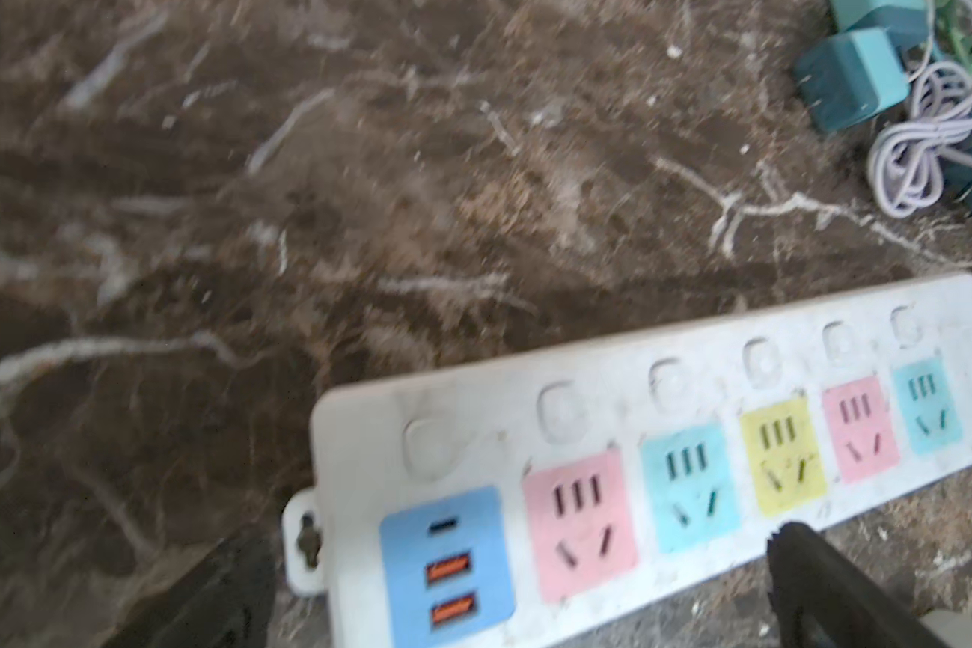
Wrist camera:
Relative to the long power strip at (539, 488), is the teal charger plug at (849, 73) on the left or the right in the image? -> right
Image-space vertical direction of the teal charger plug at (849, 73) relative to the long power strip at (539, 488): up or down? -> up
If a person carried the teal charger plug at (849, 73) to the long power strip at (539, 488), would they be moving it farther from the camera or closer to the camera? -> closer
